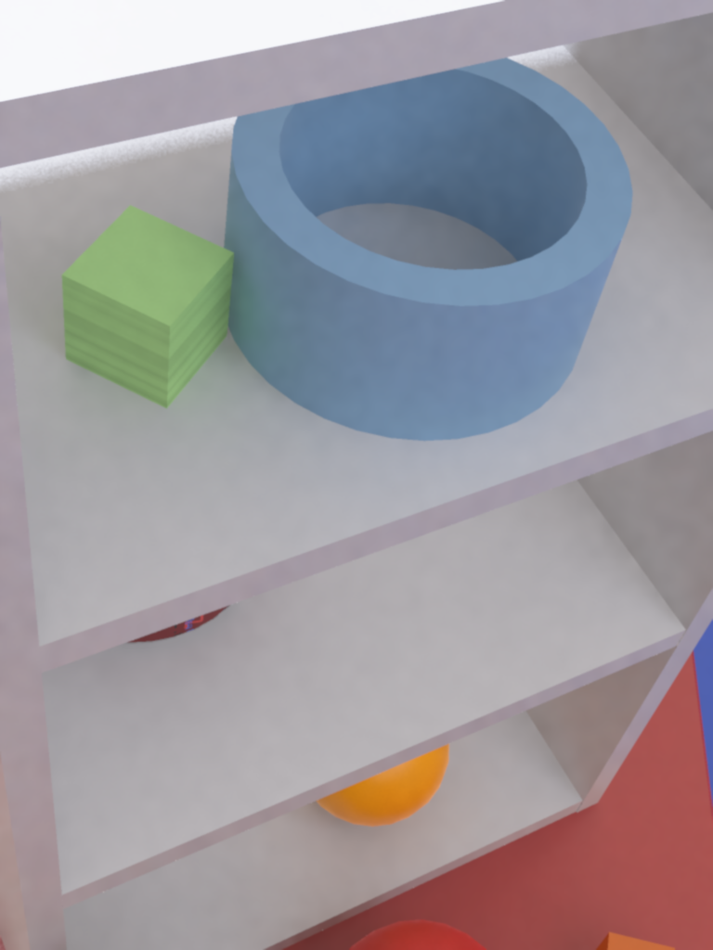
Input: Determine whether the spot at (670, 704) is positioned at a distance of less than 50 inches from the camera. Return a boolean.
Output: true
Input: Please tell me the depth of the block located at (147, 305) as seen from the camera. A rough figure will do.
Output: ~13 inches
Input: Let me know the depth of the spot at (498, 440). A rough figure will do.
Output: ~14 inches
